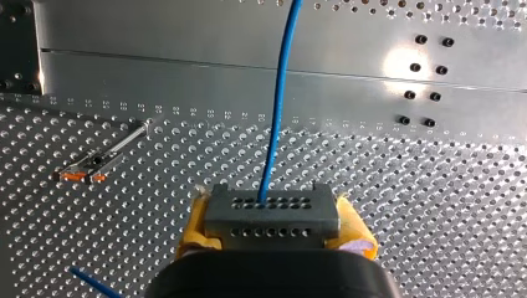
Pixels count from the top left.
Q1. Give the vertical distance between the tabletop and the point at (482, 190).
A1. approx. 0.0 cm

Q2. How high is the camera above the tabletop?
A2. approx. 43.2 cm

